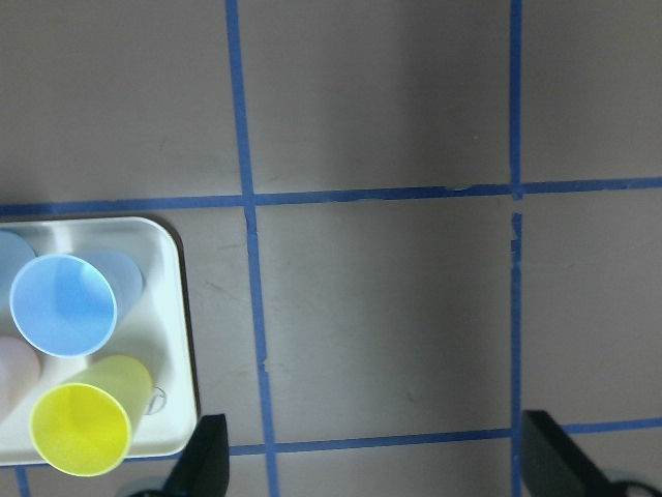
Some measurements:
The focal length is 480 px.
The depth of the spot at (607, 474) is 48.4 cm.
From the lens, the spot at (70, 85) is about 40.3 cm away.
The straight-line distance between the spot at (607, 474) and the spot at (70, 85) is 62.4 cm.
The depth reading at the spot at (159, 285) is 43.1 cm.
